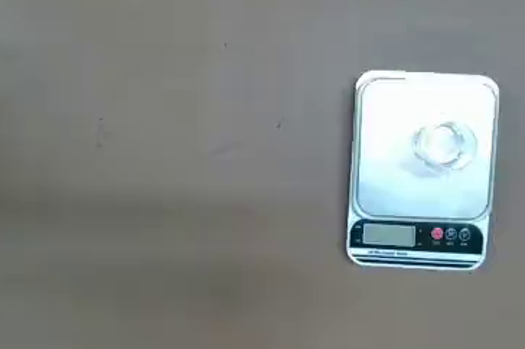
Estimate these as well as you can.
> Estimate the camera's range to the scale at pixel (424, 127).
56.5 centimetres
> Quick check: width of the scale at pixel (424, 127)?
14.4 centimetres
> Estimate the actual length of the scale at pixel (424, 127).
20.2 centimetres
